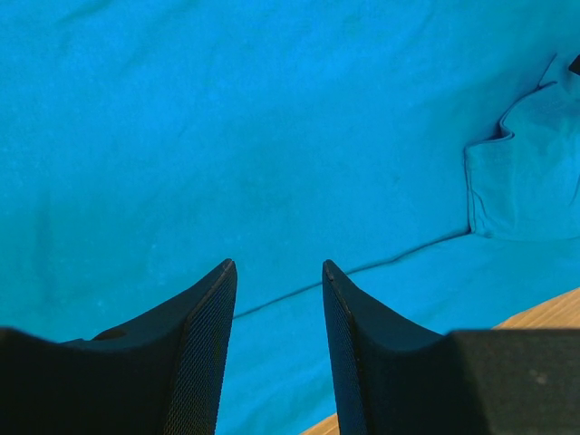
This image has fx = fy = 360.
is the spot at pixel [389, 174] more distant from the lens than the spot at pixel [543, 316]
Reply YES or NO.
NO

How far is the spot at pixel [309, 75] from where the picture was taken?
approx. 24.1 cm

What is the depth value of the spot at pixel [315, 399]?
approx. 28.2 cm

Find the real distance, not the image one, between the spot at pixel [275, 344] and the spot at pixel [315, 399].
approx. 6.2 cm

